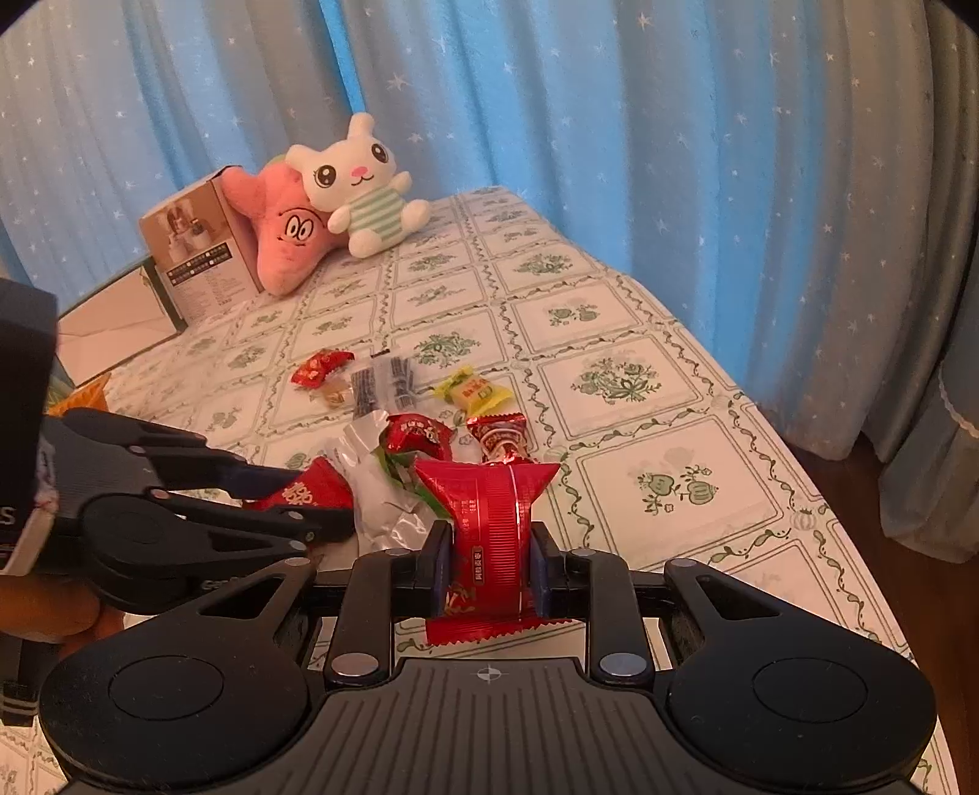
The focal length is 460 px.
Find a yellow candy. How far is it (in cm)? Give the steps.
Location: (477, 395)
Endpoints: (461, 408), (484, 378)
Apparent size = √((484 - 461)² + (408 - 378)²) = 38 px
Real size ≈ 2.5 cm
Depth = focal length × real size / apparent size = 460 × 2.5 / 38 = 30.3 cm
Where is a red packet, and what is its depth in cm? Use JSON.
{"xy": [321, 487], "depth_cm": 23.7}
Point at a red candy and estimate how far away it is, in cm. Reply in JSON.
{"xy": [311, 373], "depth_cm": 34.6}
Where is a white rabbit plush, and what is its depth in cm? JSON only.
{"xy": [352, 180], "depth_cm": 47.9}
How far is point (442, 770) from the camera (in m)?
0.039
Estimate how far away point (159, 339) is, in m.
0.547
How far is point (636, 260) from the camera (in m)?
0.812
